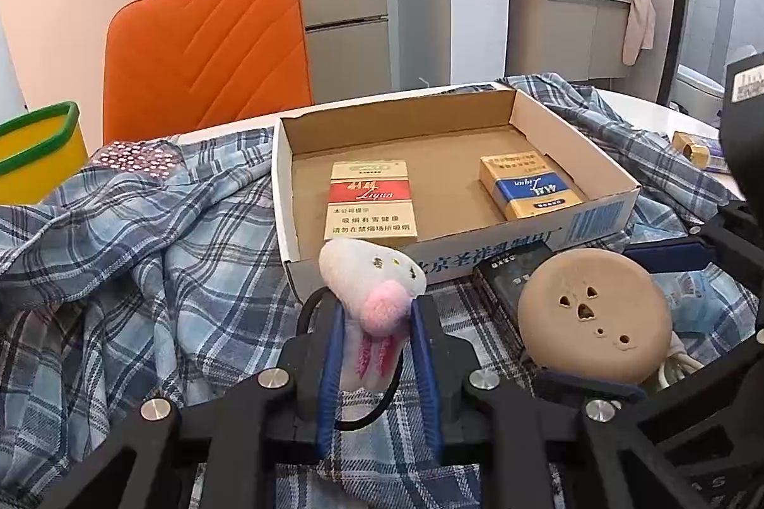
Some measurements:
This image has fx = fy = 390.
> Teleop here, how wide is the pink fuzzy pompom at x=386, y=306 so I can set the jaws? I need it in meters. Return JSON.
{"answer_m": 0.017}
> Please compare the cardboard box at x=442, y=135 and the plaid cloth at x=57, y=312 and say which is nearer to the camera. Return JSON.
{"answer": "plaid cloth"}
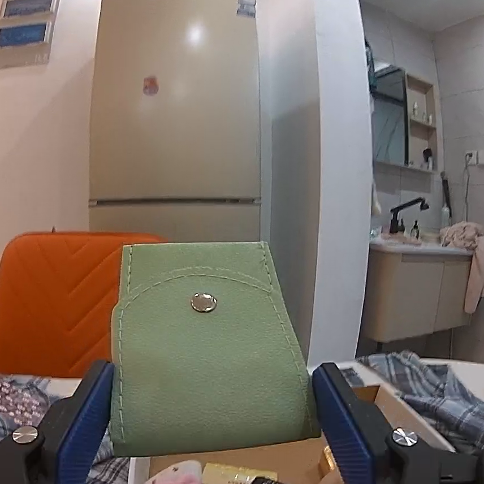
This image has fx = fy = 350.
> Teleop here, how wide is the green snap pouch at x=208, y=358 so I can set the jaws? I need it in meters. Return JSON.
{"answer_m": 0.068}
